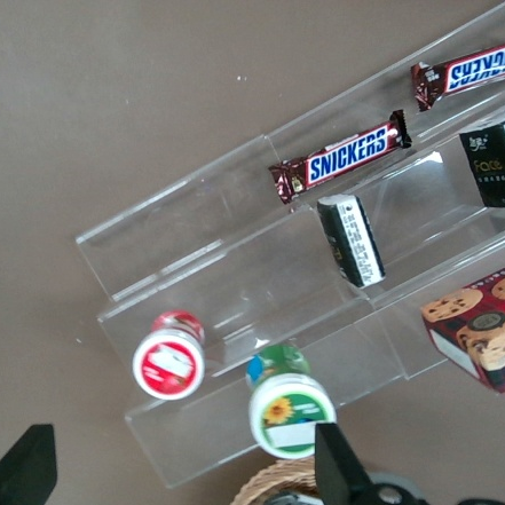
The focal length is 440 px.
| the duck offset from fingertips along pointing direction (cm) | Not in this picture. |
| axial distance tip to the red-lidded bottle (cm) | 18 |
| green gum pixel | (290, 408) |
